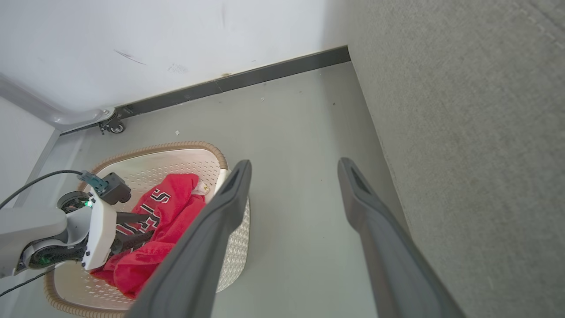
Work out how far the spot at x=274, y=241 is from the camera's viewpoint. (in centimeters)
around 39.5 cm
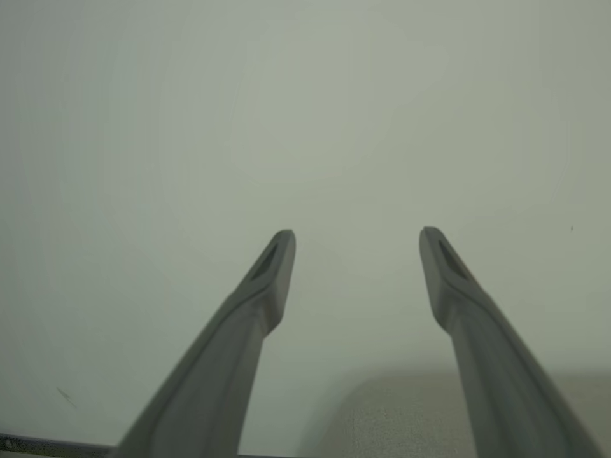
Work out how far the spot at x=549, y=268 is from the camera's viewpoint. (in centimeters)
around 41.5 cm
